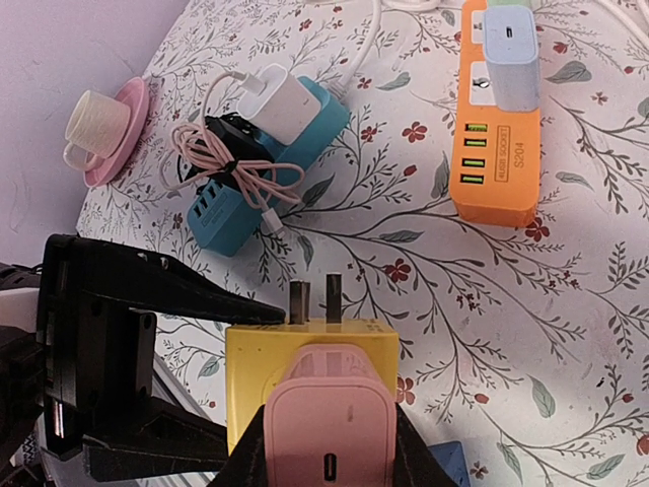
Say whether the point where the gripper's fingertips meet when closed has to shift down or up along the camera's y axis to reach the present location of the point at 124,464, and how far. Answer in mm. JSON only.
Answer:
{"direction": "down", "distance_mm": 39}

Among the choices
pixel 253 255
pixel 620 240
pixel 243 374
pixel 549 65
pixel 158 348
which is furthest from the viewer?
pixel 158 348

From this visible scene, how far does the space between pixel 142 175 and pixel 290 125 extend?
0.972 feet

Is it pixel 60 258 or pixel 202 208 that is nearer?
pixel 60 258

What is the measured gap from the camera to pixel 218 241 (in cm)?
26.8

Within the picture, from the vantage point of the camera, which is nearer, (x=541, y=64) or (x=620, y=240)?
(x=620, y=240)

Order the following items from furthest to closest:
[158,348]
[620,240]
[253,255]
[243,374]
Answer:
[158,348] > [253,255] > [620,240] > [243,374]

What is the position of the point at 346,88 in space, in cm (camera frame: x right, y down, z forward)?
(1.7, -12.5, 26.5)

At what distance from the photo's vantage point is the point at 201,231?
0.271 meters

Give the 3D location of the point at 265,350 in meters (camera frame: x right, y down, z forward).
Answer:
(-0.020, 0.035, 0.107)

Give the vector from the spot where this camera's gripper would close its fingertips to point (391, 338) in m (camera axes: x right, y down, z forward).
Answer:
(0.020, -0.021, 0.015)

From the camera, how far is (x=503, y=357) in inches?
6.54

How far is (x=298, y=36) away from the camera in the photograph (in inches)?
12.53

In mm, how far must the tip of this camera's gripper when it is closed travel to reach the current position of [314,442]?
26

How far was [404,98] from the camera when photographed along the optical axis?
23.6 cm

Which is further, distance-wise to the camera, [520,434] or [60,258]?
[520,434]

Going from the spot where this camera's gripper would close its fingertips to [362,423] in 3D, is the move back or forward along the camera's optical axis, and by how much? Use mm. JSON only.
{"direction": "back", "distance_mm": 24}

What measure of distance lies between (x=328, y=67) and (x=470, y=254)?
205 millimetres

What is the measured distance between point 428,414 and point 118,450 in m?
0.163

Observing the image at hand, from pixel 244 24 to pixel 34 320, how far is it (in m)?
0.417

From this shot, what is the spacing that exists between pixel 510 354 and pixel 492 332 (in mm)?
17

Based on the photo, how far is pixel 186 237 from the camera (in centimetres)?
33.0

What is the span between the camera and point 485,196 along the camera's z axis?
162 millimetres

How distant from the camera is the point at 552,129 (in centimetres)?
17.6

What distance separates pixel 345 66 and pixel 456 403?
0.885 ft

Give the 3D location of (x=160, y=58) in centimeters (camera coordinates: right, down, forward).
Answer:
(-29.4, -32.6, 50.9)

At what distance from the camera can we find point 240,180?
0.697 ft
